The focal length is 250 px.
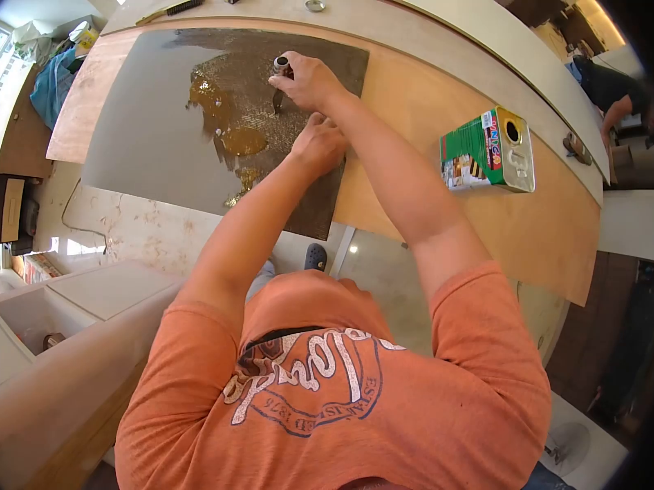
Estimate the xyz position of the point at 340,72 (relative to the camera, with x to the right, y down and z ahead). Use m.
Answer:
(0.041, -0.410, 0.499)

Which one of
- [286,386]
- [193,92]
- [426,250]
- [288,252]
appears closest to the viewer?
[286,386]

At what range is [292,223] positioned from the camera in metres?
0.525

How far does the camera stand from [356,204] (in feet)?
1.910

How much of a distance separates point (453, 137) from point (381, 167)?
36.1 cm

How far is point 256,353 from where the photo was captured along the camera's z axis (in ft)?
0.977

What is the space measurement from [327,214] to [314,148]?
0.168 m

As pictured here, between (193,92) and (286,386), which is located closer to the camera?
(286,386)

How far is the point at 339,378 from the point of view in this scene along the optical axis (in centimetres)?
25.2

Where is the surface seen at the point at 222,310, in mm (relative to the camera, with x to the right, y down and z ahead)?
(-102, 65, 229)

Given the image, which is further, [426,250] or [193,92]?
[193,92]

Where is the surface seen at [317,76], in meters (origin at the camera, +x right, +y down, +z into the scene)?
(-0.008, -0.231, 0.289)

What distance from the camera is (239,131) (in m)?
0.481

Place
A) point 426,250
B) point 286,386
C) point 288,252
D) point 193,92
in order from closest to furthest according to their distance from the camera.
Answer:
point 286,386 < point 426,250 < point 193,92 < point 288,252

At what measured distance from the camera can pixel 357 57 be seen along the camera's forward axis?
0.501 metres

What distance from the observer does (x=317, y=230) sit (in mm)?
526

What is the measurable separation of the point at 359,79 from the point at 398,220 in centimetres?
42.3

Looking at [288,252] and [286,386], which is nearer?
[286,386]

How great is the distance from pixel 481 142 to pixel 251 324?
1.817 ft

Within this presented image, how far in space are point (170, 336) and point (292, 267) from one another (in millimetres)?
1042

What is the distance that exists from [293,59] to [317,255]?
1.033 m

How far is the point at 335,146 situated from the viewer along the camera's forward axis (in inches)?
15.43

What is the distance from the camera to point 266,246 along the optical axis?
12.22 inches
